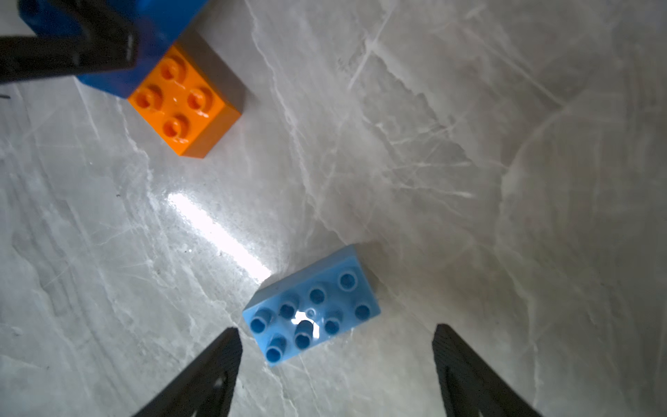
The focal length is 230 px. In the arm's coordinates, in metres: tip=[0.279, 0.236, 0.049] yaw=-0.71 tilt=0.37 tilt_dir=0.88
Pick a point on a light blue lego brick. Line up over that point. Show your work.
Light blue lego brick: at (309, 307)
Spot straight below the gripper: (333, 317)
Gap right in the image ≈ -0.012 m
Gap up in the image ≈ 0.003 m
Image right, in the arm's axes = (cos(yaw), sin(yaw)) = (cos(-0.71), sin(-0.71)) = (0.758, -0.652)
Image up, in the arm's axes = (-sin(yaw), cos(yaw)) = (0.652, 0.758)
Move = gap right × image right + gap up × image up = -0.012 × (0.758, -0.652) + 0.003 × (0.652, 0.758) = (-0.007, 0.010) m
New position = tip + move = (0.279, 0.236) + (-0.007, 0.010) = (0.272, 0.246) m
Length of the move = √((-0.007)² + 0.010²) = 0.012 m
Lined up already (within 0.02 m)? 0.012 < 0.02, so yes
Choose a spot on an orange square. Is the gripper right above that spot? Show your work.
Orange square: at (177, 100)
Spot straight below the gripper: (333, 317)
Gap right in the image ≈ -0.072 m
Gap up in the image ≈ 0.093 m
Image right, in the arm's axes = (cos(yaw), sin(yaw)) = (cos(-0.71), sin(-0.71)) = (0.758, -0.652)
Image up, in the arm's axes = (-sin(yaw), cos(yaw)) = (0.652, 0.758)
Move = gap right × image right + gap up × image up = -0.072 × (0.758, -0.652) + 0.093 × (0.652, 0.758) = (0.006, 0.117) m
New position = tip + move = (0.279, 0.236) + (0.006, 0.117) = (0.285, 0.353) m
Length of the move = √(0.006² + 0.117²) = 0.117 m
Lined up (within 0.02 m)? 0.117 ≥ 0.02, so no
